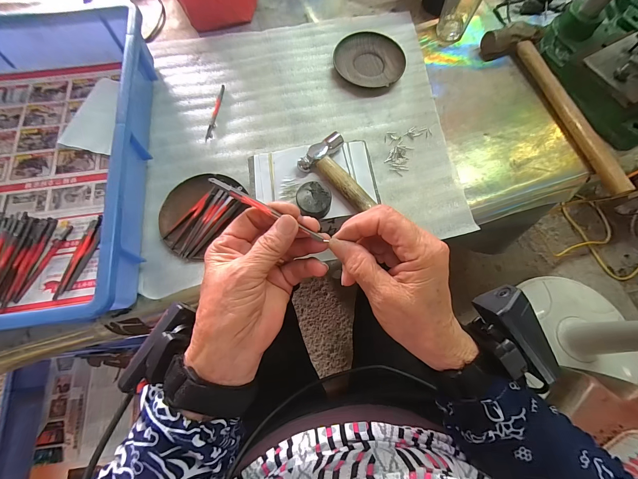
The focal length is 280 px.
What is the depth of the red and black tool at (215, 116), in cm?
42.0
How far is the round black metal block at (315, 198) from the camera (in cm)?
30.8
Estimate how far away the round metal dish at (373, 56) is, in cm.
45.7
